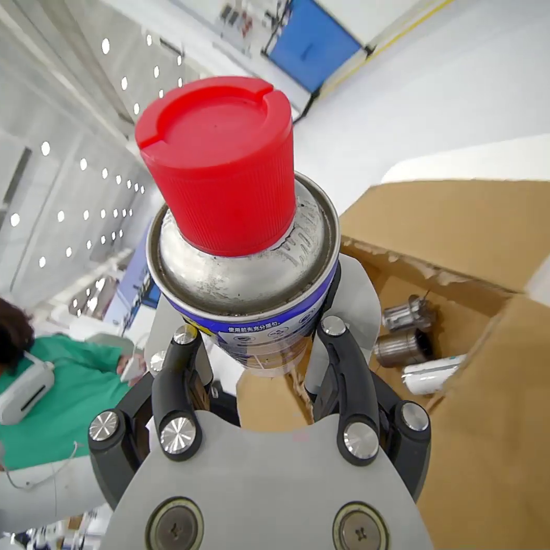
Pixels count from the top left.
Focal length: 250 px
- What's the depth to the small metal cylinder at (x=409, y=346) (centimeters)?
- 33.9 cm.
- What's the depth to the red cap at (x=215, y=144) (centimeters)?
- 4.9 cm.
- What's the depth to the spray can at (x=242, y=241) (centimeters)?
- 6.3 cm.
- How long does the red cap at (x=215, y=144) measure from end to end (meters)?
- 0.042 m.
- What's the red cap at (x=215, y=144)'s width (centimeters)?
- 2.9 cm.
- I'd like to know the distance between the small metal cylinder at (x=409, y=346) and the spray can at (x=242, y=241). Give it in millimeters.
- 356 mm.
